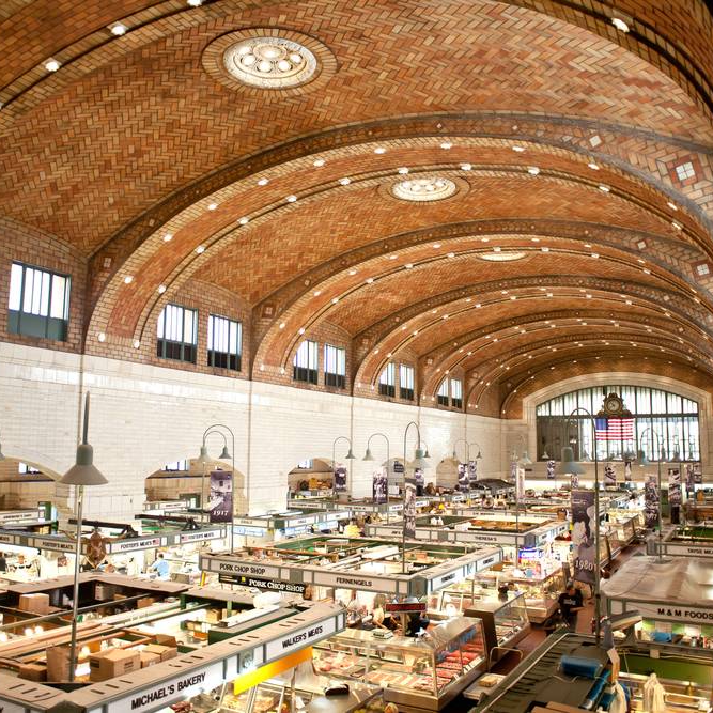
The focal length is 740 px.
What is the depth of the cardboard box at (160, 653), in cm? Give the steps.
Edges: (141, 650), (177, 655)
Physical span ≈ 26.7 cm
Apparent span = √((177 - 141)² + (655 - 650)²) = 36 px
Distance = focal length · physical span / apparent span = 740 · 26.7 / 36 = 548.8 cm
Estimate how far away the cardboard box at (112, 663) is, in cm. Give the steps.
Edges: (90, 669), (140, 655)
Physical span ≈ 35.8 cm
Apparent span = √((140 - 90)² + (669 - 655)²) = 52 px
Distance = focal length · physical span / apparent span = 740 · 35.8 / 52 = 509.5 cm
